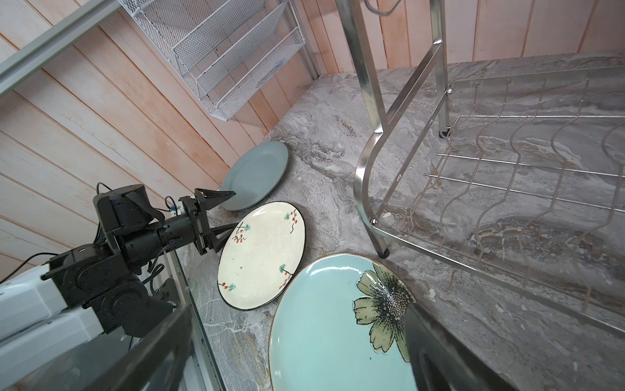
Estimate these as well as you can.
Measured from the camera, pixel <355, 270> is 31 cm away.
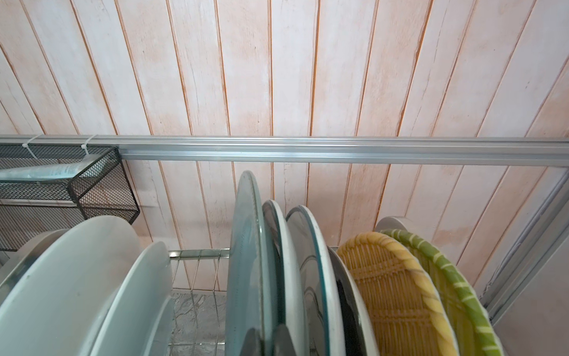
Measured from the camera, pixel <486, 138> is 43 cm away.
